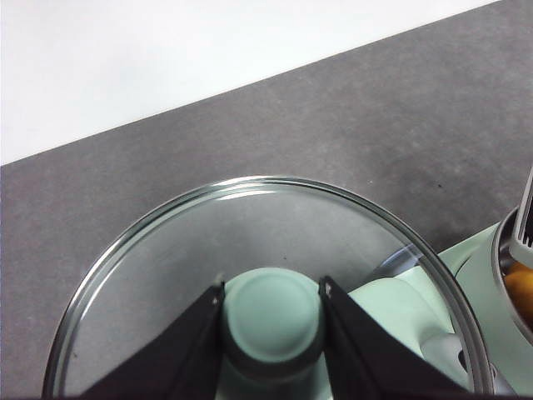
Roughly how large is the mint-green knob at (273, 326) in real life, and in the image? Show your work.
Physical size ≈ 2.9 cm
Opposite edges: (273, 267), (273, 379)
Size in the image = 379 - 267 = 112 px
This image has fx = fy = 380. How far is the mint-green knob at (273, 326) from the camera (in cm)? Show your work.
Depth = focal length · physical size / size in the image = 380 · 2.9 / 112 = 9.8 cm
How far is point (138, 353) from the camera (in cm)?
8.0
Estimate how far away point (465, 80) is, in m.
0.601
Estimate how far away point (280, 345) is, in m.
0.098
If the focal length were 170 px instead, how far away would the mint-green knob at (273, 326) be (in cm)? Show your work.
Depth = focal length · physical size / size in the image = 170 · 2.9 / 112 = 4.4 cm
